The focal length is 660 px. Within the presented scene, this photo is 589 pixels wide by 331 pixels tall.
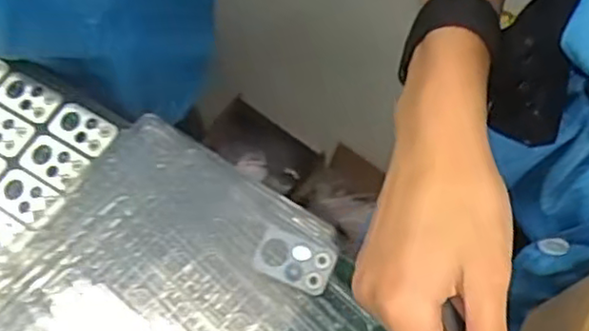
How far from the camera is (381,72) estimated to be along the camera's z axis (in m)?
2.140

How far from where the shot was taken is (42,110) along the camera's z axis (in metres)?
0.681

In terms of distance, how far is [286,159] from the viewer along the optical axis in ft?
4.180

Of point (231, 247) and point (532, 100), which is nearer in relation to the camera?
point (532, 100)

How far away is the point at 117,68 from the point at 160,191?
6.44 inches

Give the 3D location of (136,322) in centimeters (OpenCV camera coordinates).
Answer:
(-12.9, 12.8, 54.1)

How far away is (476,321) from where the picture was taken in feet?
0.944

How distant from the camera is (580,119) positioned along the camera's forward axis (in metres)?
0.397

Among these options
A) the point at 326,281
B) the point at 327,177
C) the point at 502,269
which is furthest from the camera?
the point at 327,177

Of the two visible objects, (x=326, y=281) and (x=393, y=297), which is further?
(x=326, y=281)

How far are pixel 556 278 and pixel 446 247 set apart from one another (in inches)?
8.36

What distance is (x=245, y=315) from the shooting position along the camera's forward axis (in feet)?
1.769

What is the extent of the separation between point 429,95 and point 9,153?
49.9 centimetres

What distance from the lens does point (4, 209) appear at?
64.4 cm

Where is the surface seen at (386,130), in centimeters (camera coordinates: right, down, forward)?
(30.5, -11.5, 218.4)

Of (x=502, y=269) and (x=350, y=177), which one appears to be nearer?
(x=502, y=269)

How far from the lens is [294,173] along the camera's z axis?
1.279 metres

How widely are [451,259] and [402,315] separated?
0.032 m

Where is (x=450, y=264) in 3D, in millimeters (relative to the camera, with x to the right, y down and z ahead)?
(67, 42, 281)

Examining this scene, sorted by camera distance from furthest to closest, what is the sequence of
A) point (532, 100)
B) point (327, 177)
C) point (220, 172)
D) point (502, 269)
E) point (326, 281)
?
point (327, 177) > point (220, 172) > point (326, 281) > point (532, 100) > point (502, 269)

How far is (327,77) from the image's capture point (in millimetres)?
2093

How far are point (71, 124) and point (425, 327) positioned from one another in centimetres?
49.7

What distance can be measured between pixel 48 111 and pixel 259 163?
61.3 centimetres
